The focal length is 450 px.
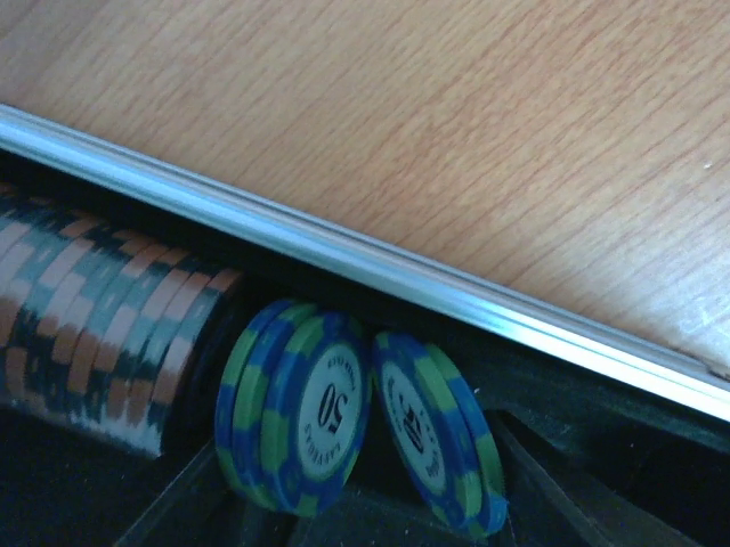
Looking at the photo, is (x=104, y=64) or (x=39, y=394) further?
(x=104, y=64)

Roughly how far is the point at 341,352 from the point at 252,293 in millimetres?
21

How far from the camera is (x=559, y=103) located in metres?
0.098

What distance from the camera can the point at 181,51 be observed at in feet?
0.331

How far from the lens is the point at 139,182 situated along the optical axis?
3.00 inches

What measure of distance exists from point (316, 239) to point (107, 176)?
3.7 cm

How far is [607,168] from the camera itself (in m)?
0.101

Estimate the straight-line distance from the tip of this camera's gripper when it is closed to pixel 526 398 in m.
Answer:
0.037

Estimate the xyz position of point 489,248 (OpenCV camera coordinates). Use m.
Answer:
(0.031, -0.006, 0.107)

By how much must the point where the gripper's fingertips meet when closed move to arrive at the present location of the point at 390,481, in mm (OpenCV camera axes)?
(7, 17, 15)

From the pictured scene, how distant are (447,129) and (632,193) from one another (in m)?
0.045

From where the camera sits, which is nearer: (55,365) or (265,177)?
(55,365)

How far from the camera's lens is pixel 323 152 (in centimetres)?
10.4

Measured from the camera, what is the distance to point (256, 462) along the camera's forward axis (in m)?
0.073

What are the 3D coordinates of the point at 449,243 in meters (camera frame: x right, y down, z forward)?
(0.021, -0.008, 0.107)

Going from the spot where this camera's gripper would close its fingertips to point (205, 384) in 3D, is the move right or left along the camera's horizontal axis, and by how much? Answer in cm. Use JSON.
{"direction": "left", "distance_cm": 2.8}

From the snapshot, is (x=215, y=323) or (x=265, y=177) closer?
(x=215, y=323)

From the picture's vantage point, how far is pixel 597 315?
108mm

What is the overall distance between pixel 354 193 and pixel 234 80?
0.038 meters

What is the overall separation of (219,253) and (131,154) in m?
0.041

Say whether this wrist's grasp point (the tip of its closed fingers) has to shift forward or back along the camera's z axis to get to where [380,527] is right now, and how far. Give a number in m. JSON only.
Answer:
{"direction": "forward", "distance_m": 0.020}

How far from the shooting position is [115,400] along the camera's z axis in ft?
0.239

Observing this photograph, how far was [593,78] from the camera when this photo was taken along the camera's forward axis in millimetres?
97

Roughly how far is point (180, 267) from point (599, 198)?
0.092 meters

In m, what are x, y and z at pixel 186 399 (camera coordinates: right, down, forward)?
(-0.029, 0.021, 0.075)
